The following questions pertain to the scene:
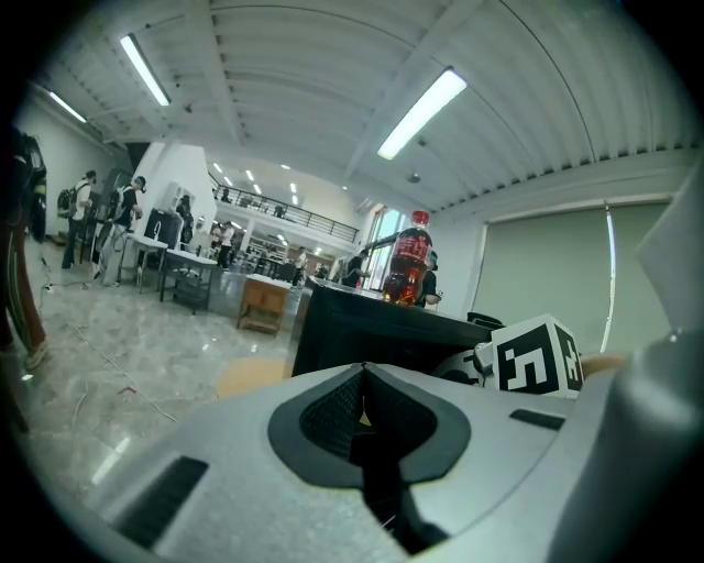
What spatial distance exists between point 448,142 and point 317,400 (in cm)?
225.9

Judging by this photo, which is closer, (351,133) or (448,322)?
(448,322)

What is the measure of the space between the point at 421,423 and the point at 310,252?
405.3 centimetres

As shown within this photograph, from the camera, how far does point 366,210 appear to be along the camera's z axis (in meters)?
3.879

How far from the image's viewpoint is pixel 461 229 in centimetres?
227.0

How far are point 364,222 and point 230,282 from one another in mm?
3112

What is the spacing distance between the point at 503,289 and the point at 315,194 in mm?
3974

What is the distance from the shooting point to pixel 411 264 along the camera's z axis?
23.6 cm

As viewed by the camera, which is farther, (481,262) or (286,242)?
(286,242)

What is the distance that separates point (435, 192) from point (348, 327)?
288.9 cm

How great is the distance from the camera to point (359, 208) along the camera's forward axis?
382.9 centimetres

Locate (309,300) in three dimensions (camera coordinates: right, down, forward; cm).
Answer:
(-3.8, 1.7, 13.6)

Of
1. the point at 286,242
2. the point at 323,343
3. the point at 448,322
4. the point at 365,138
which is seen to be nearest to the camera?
the point at 323,343

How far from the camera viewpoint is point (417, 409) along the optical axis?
0.191 ft

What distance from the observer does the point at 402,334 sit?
0.523 ft

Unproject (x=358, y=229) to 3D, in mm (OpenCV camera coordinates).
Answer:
(65, -1269, 3957)

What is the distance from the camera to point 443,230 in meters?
2.582

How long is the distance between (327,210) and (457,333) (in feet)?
13.218

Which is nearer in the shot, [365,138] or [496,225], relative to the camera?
[365,138]

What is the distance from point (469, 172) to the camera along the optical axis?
1.631m

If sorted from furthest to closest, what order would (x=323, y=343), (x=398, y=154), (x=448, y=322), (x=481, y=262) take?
(x=481, y=262) > (x=398, y=154) > (x=448, y=322) > (x=323, y=343)

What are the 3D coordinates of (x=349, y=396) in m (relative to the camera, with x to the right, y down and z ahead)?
(-0.004, 0.067, 0.085)

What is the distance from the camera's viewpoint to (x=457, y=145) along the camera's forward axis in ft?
4.401
